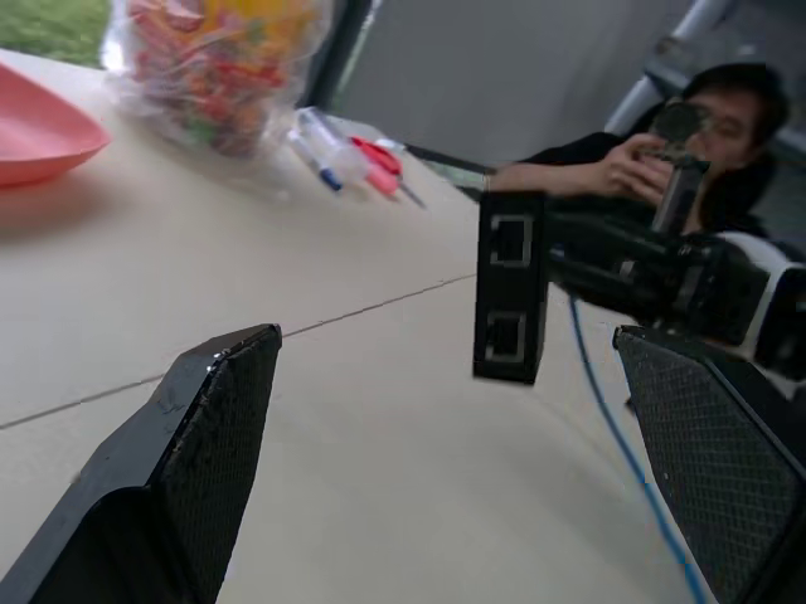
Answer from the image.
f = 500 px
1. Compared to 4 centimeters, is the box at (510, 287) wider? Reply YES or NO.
NO.
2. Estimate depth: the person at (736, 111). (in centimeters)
94.3
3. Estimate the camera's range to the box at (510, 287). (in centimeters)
15.4
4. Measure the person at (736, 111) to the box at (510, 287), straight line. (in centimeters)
106.1
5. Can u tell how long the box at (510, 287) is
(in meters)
0.060
